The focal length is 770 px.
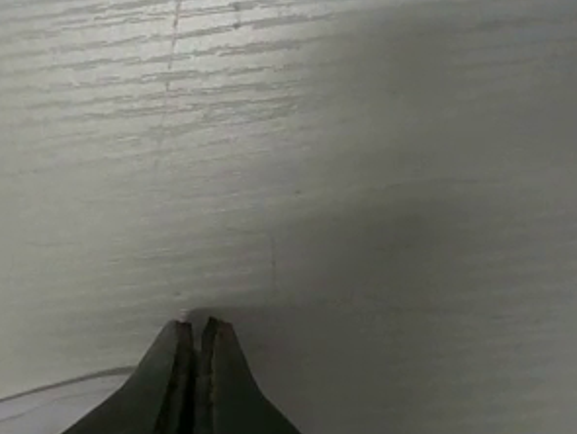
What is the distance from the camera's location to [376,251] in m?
0.14

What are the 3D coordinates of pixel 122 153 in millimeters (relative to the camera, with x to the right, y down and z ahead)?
(-31, -12, 143)

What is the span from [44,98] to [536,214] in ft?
0.30

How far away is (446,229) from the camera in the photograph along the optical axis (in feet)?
0.46

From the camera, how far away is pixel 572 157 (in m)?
0.14

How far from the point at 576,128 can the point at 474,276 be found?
31 mm

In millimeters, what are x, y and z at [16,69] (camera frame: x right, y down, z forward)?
(-51, -28, 141)

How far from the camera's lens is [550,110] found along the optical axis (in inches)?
5.34

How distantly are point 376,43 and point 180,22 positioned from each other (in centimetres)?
3.5

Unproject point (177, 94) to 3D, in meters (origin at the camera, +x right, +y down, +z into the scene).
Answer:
(-0.020, -0.022, 0.140)

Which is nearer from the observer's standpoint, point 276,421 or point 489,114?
point 276,421

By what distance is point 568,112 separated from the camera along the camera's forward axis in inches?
5.34

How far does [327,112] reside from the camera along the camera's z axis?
0.455ft

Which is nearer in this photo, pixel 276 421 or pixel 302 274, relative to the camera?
pixel 276 421

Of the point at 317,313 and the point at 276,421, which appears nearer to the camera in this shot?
the point at 276,421

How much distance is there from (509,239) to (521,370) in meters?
0.03

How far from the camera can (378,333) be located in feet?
0.48

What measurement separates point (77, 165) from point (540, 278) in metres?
0.09

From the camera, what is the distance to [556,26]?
13.3cm

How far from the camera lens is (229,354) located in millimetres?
121
